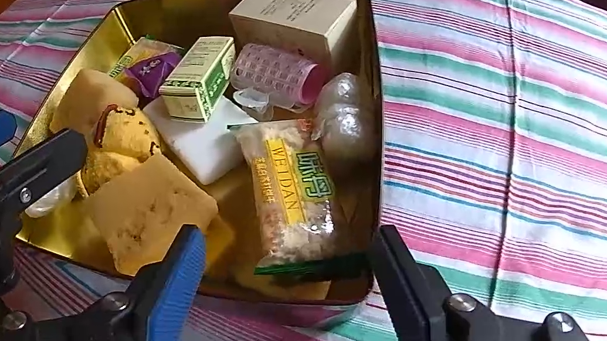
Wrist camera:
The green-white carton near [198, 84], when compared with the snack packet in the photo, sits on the left.
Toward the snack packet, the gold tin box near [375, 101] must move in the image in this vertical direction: down.
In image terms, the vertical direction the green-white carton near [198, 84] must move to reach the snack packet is down.
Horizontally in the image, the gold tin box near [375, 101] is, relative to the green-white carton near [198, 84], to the right.
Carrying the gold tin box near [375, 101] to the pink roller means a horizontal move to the left in the frame.
